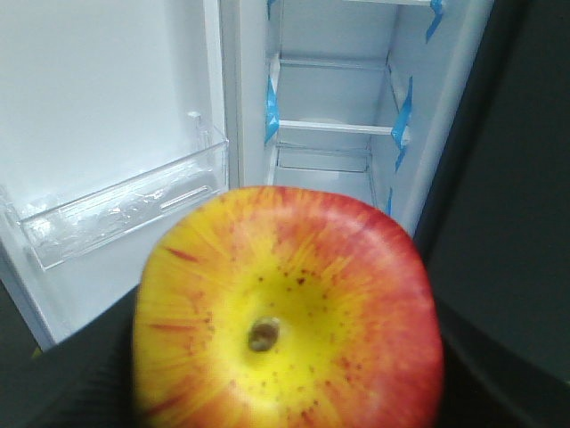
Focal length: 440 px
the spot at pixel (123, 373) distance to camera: 8.2 centimeters
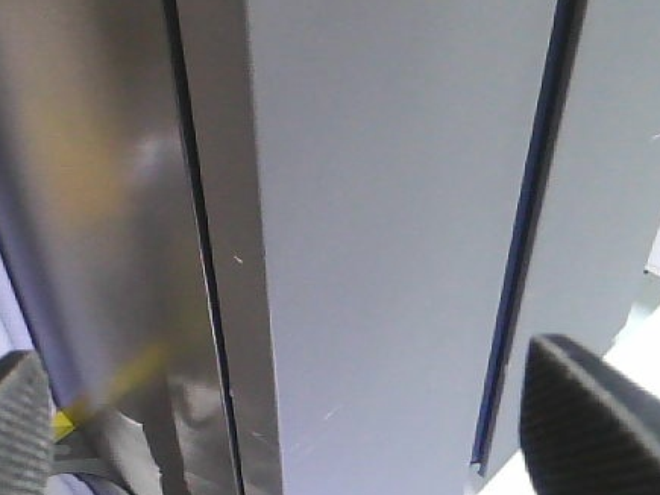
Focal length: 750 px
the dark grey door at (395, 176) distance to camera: 62.1 centimeters
